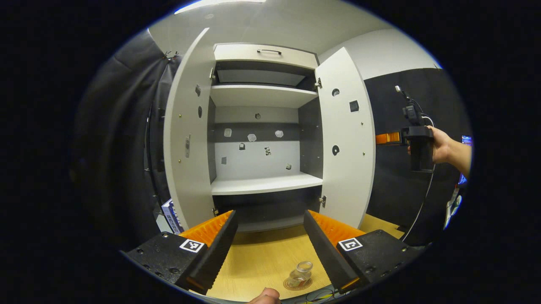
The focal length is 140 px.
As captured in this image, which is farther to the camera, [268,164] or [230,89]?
[268,164]

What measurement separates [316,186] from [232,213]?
1.758 ft

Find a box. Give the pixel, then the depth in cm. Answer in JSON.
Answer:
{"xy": [171, 213], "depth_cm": 41.5}

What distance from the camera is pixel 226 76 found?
0.594 metres

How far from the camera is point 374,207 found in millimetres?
882

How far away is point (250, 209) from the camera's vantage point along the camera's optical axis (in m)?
0.669

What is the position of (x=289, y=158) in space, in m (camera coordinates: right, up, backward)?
(0.116, -0.031, -0.777)

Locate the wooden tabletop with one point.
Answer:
(262, 257)

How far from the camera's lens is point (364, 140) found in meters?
0.323

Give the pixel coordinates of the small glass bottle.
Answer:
[300, 272]

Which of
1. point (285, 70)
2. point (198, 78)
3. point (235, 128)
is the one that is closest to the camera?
point (198, 78)

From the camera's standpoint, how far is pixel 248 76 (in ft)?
2.027

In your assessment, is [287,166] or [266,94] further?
[287,166]

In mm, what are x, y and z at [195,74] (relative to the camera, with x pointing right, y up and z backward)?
(-186, 228, -241)

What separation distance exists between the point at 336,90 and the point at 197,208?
61.6 centimetres

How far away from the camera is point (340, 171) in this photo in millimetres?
434

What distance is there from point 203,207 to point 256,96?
0.554m

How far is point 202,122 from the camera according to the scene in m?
0.367

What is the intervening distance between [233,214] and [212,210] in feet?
1.113

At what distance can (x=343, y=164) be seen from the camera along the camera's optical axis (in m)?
0.417
